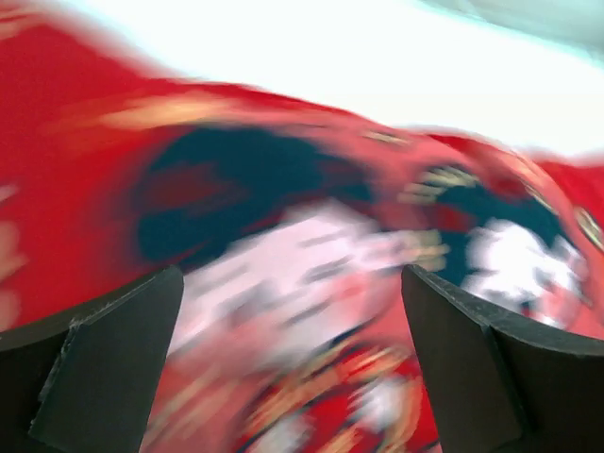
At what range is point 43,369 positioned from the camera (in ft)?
0.237

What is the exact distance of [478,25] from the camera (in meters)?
0.490

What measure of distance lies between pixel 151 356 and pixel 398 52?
450mm

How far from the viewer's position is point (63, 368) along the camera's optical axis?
0.257 feet

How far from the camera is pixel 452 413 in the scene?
10.1 centimetres

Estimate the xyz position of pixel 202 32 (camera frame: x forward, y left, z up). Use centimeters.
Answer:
(37.2, 10.4, 20.3)

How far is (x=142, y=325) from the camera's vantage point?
4.53 inches

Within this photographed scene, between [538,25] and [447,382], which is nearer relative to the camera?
[447,382]

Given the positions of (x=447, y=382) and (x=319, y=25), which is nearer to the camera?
(x=447, y=382)

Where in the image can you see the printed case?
(283, 208)

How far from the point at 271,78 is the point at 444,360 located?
357 mm

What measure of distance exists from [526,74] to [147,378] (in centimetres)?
59.8

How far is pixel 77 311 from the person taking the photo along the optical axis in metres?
0.095

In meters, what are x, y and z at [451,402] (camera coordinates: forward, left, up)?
(0.102, -0.041, -0.047)

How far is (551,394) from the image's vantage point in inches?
2.37

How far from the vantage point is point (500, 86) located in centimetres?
49.6

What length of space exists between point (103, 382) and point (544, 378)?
0.098 metres

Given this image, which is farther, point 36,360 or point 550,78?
point 550,78
